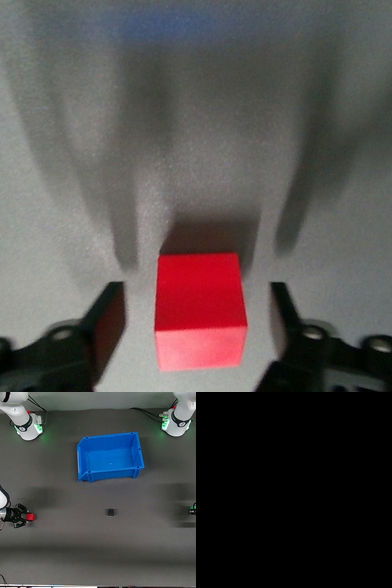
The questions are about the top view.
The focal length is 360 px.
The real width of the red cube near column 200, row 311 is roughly 3.3cm.
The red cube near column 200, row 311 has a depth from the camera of 13.2cm.
